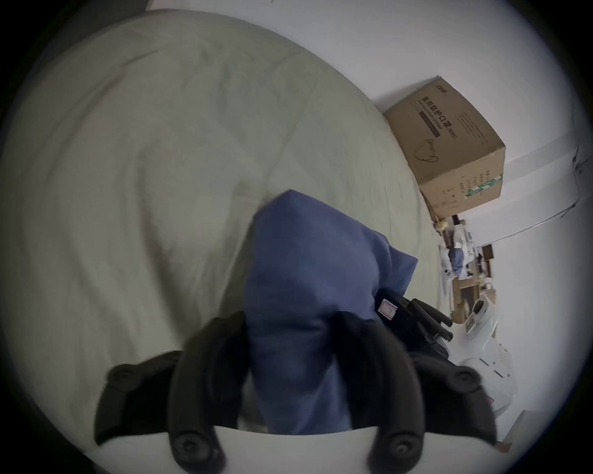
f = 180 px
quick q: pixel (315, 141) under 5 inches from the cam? no
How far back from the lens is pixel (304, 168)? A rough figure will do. 7 inches
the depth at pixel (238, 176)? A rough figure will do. 5 inches
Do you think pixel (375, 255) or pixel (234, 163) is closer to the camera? pixel (234, 163)
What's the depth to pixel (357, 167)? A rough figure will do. 10 inches
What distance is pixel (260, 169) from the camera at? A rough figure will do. 6 inches
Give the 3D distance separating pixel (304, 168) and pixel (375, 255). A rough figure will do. 5 inches
